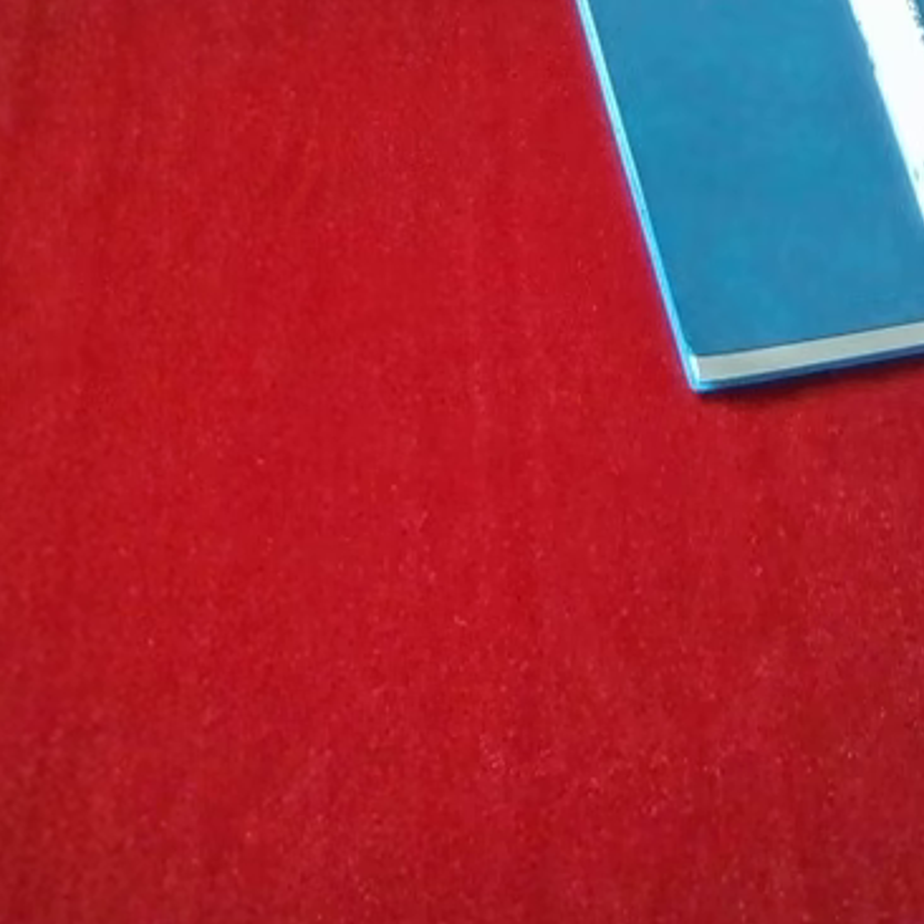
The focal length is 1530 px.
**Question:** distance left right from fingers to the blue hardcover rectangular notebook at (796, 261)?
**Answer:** right: 8.5 cm

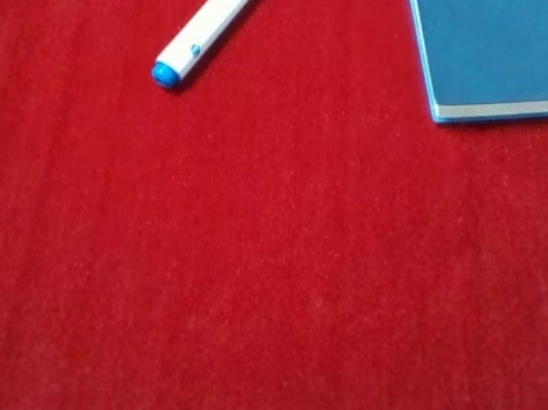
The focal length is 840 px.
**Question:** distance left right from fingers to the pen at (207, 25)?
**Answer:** left: 3.3 cm

